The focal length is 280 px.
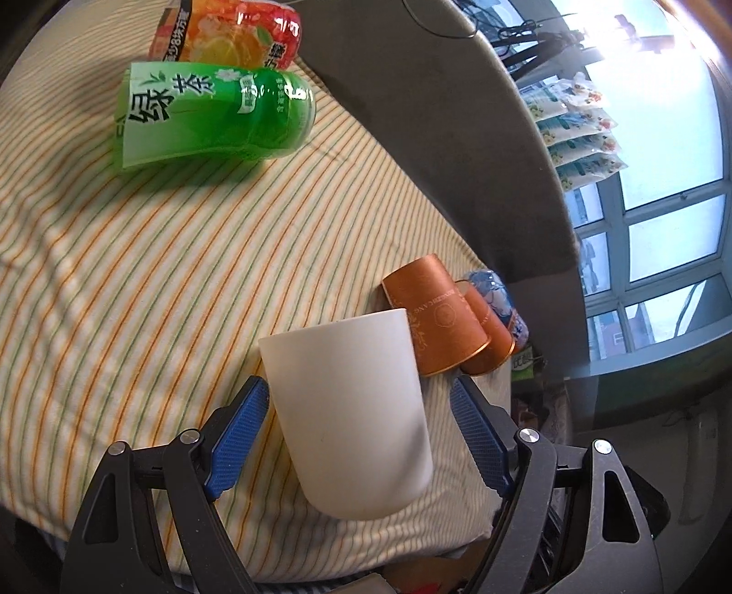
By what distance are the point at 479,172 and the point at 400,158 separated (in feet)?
0.40

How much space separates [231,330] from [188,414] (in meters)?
0.05

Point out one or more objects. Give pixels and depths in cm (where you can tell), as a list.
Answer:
- green bottle [210,114]: 9.8 cm
- plain white cup [352,425]: 9.7 cm
- striped cushion [137,283]: 10.3 cm
- orange-red bottle [233,32]

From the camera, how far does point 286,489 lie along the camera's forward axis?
0.13 meters

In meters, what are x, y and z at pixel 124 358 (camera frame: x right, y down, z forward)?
(-0.105, 0.024, 0.090)

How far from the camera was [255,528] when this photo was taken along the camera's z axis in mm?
108

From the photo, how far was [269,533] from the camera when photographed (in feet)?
0.37

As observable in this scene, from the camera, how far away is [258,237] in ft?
0.54

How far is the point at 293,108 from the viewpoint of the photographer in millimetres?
129

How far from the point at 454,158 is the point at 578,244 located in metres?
0.33

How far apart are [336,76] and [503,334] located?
0.37m

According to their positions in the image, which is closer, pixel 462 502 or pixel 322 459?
pixel 322 459

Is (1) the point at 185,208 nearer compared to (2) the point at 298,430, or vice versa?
(2) the point at 298,430

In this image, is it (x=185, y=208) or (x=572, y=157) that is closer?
(x=185, y=208)

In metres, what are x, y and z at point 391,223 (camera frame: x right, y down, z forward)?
(0.031, -0.082, 0.280)

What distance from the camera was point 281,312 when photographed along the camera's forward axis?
6.36 inches

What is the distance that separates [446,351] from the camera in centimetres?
19.6

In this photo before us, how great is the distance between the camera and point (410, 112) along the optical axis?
311 mm
